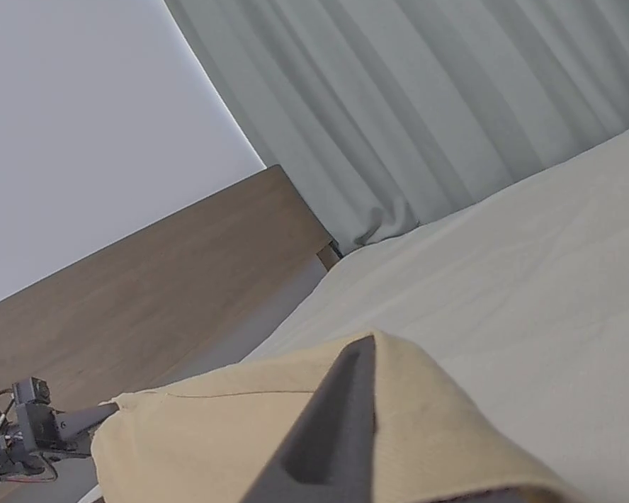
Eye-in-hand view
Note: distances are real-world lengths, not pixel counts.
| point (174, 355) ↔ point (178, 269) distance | 25.7 cm. |
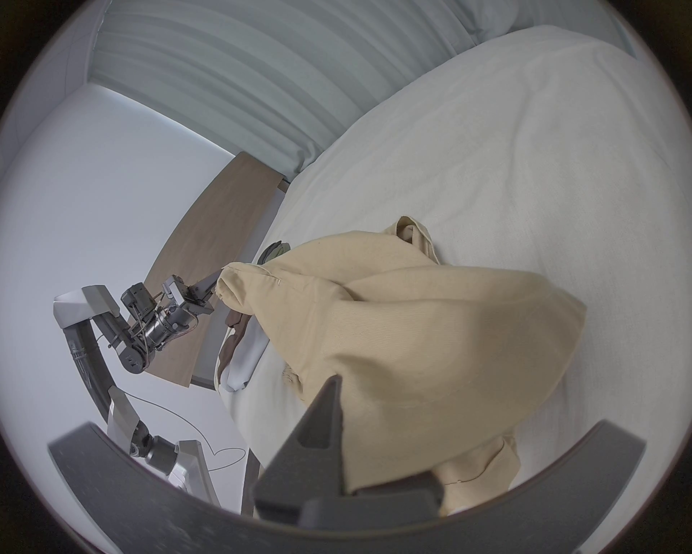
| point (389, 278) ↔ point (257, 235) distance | 118.6 cm. |
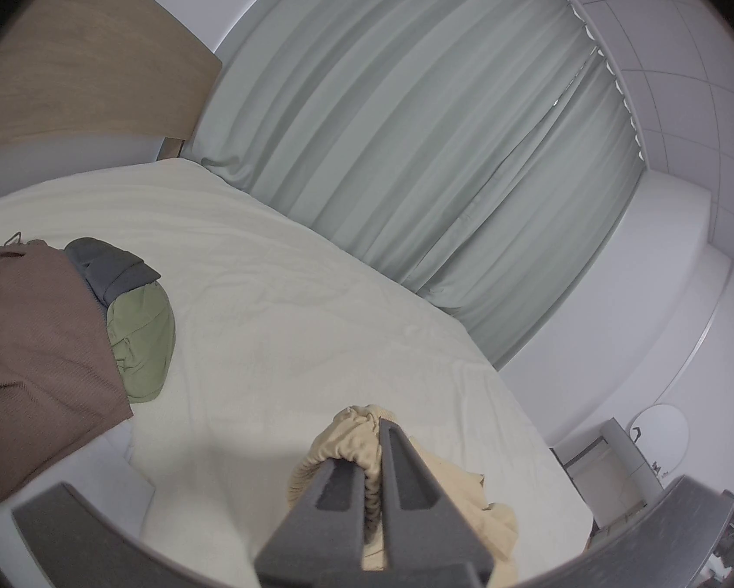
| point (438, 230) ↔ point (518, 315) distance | 106.1 cm. |
